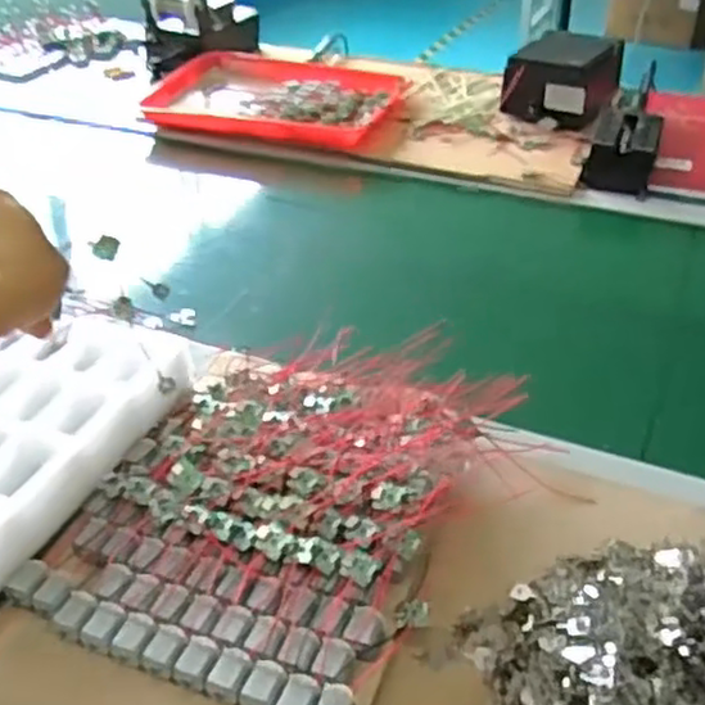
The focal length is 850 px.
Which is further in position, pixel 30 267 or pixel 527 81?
pixel 527 81

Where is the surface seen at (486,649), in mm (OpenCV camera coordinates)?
(73, 163, 473)

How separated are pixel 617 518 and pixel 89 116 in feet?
3.28

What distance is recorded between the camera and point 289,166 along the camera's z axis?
108.1 cm

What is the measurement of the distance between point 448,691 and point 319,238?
518 millimetres

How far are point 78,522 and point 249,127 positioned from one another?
68.3cm

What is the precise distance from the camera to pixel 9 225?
0.47m

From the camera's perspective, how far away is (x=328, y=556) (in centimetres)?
48.8

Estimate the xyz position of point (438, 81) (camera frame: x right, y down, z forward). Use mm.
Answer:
(128, -406, 1276)

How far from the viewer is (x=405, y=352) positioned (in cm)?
66.1

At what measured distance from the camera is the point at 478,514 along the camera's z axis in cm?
54.3

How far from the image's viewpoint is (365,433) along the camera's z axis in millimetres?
564

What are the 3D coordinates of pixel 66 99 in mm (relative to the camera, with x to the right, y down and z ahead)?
(-440, -389, 1283)

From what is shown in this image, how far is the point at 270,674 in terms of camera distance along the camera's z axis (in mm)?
438

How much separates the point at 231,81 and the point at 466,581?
3.146ft

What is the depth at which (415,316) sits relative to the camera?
0.83 m

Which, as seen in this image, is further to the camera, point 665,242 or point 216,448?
point 665,242

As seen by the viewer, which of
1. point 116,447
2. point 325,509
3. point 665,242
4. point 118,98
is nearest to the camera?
point 325,509

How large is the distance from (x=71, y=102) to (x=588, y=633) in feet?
3.67

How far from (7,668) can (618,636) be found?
326mm

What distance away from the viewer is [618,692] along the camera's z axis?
42.9 cm

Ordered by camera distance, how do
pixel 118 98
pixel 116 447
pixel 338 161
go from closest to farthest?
pixel 116 447, pixel 338 161, pixel 118 98

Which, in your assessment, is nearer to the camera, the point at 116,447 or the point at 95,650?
the point at 95,650
